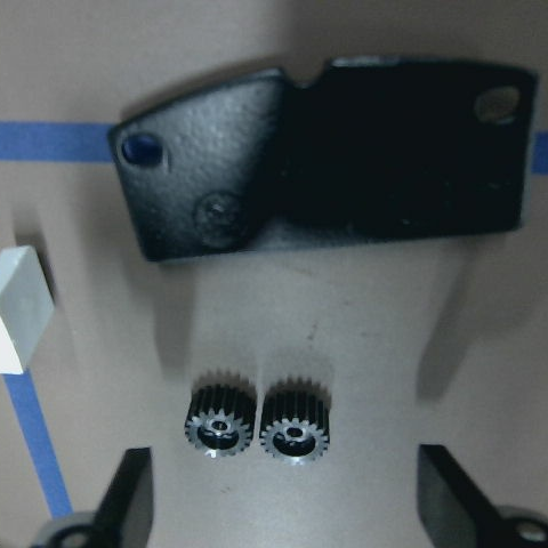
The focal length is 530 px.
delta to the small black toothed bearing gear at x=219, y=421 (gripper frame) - Left: 0.020 m, then up: 0.008 m, then forward: 0.014 m
